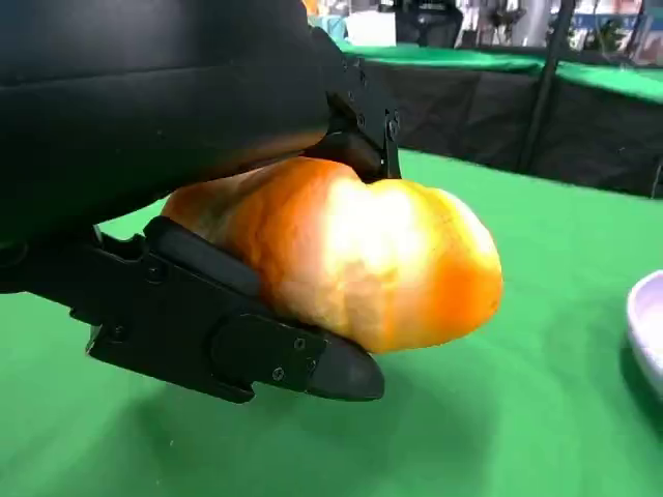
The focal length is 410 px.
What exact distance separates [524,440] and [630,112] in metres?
0.855

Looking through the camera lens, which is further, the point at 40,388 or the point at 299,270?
the point at 40,388

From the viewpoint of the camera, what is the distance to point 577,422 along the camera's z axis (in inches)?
6.40

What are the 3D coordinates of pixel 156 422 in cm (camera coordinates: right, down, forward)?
(-6.9, 6.7, 15.6)

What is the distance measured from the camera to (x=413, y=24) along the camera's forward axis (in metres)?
1.464

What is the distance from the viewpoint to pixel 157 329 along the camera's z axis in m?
0.079

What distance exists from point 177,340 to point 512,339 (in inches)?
7.06

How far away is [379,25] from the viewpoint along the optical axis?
53.81 inches

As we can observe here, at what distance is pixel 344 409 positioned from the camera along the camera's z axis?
165 mm

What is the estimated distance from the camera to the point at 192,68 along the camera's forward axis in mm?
65

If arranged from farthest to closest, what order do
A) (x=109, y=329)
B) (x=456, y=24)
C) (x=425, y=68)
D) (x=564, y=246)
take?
(x=456, y=24)
(x=425, y=68)
(x=564, y=246)
(x=109, y=329)

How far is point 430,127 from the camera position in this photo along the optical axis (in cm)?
98.4

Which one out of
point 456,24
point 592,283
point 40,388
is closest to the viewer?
point 40,388

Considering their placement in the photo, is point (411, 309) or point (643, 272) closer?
point (411, 309)

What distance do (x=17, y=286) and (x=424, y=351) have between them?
169 millimetres

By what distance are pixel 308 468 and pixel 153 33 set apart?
13.7 centimetres

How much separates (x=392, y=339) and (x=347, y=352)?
0.045 ft

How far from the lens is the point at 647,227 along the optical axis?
357mm

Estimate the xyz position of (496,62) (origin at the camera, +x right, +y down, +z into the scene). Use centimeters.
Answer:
(36.3, -42.9, 92.2)

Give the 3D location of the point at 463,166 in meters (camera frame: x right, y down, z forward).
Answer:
(0.161, -0.107, 0.519)

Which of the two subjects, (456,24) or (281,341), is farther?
(456,24)

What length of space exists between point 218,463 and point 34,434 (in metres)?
0.071

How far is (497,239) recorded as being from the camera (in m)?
0.320
